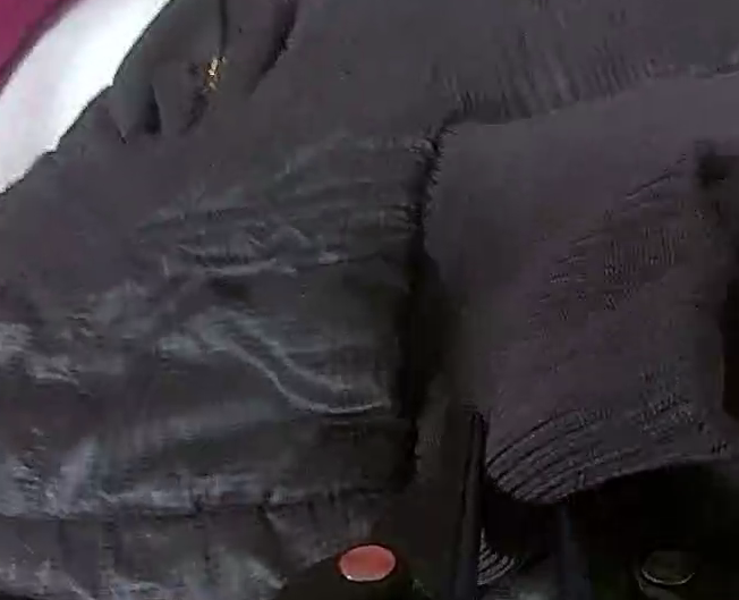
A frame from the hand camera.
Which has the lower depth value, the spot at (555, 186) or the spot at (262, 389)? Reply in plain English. The nearer one is the spot at (555, 186).
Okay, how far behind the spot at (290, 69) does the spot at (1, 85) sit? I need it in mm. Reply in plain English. Just about 172 millimeters.
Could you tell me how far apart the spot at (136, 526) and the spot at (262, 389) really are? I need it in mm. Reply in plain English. It comes to 60 millimeters.
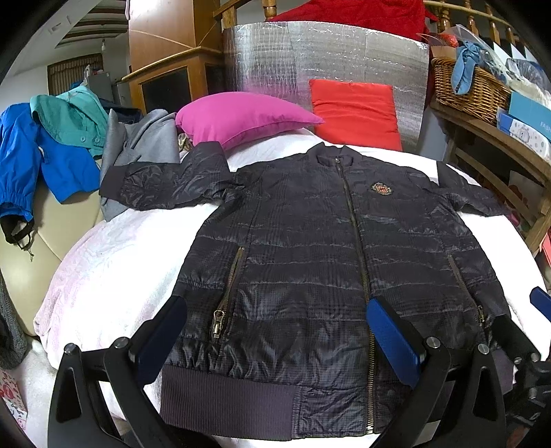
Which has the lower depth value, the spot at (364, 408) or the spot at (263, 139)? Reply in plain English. The nearer one is the spot at (364, 408).
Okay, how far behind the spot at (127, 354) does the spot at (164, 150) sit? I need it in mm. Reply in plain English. Just about 473 millimeters.
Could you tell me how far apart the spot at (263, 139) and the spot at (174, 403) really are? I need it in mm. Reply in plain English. It comes to 632 millimeters.
